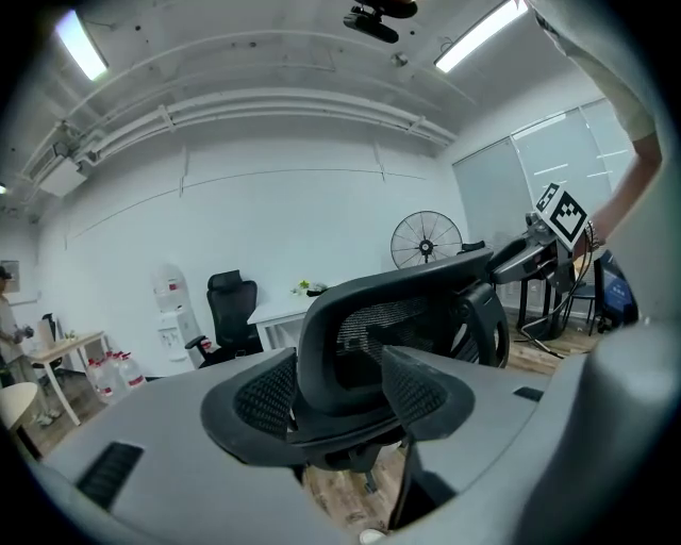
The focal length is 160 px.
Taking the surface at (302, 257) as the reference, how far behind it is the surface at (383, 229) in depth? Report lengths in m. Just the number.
0.36
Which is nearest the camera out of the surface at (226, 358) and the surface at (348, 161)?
surface at (226, 358)
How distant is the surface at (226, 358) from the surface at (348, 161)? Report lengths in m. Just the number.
2.71
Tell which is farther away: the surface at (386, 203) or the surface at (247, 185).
surface at (386, 203)
